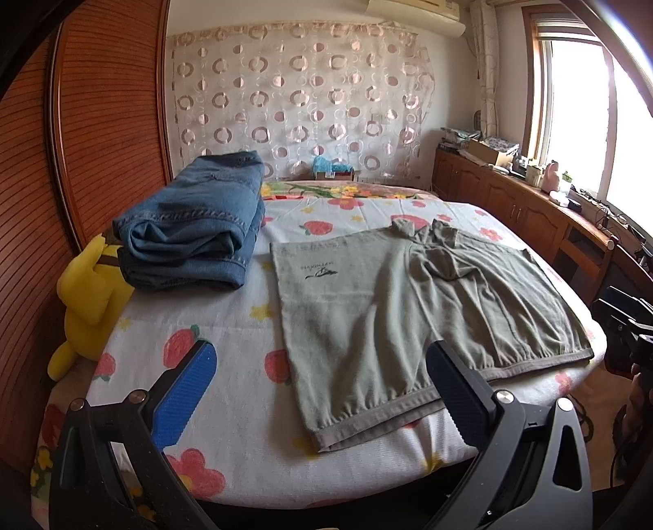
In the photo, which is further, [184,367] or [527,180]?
[527,180]

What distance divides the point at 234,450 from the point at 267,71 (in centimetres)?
204.4

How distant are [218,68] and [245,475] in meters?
2.166

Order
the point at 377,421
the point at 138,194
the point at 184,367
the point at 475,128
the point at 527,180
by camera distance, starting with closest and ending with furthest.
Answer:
1. the point at 184,367
2. the point at 377,421
3. the point at 138,194
4. the point at 527,180
5. the point at 475,128

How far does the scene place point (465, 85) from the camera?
1426 mm

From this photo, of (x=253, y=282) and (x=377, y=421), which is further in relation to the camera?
(x=253, y=282)

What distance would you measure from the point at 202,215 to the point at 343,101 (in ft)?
6.059

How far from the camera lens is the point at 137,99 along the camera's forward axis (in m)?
0.585

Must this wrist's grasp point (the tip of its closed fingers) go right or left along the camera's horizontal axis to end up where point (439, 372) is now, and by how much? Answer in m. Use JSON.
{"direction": "right", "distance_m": 0.050}

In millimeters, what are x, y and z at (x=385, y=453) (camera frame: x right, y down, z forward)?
(41, 113, 126)

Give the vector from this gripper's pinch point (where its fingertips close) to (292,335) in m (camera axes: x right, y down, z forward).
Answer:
(-0.022, 0.015, 0.069)

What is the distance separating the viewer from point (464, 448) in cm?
12.0

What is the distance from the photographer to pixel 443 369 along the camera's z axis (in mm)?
88

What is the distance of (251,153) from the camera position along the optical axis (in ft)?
1.202

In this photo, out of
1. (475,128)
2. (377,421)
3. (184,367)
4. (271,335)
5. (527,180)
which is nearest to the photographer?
(184,367)

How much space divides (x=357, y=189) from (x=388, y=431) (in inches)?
50.21

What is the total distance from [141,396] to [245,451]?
0.096 metres

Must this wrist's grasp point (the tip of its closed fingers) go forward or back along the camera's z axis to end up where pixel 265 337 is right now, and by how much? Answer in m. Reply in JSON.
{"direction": "forward", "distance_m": 0.068}

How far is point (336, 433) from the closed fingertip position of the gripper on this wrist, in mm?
64

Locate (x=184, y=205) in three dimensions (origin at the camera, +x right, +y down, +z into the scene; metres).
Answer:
(-0.132, -0.067, 0.216)

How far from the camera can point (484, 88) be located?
1.241 m

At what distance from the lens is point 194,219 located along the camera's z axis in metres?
0.216

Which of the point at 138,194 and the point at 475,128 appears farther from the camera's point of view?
the point at 475,128

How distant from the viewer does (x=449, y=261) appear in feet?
0.909

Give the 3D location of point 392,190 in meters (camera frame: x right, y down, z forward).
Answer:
(0.410, -0.473, 1.332)

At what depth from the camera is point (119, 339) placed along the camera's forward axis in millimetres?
180

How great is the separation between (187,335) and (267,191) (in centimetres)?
108.9
